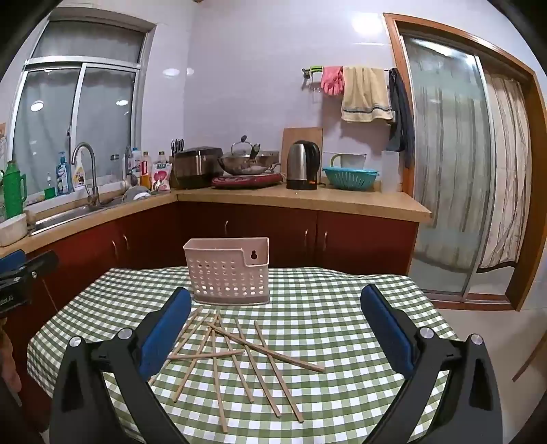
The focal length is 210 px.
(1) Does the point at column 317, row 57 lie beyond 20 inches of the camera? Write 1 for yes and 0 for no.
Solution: 1
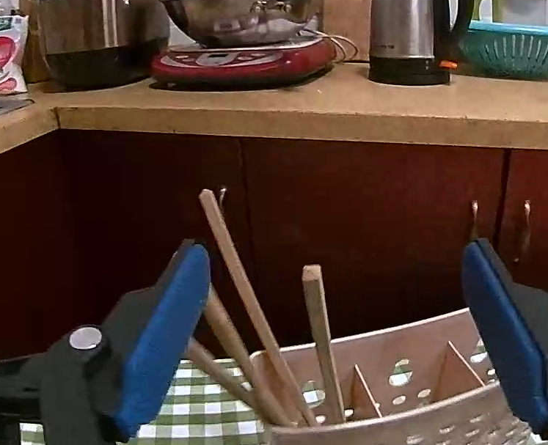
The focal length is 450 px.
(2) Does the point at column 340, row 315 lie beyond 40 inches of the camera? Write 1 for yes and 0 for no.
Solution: 0
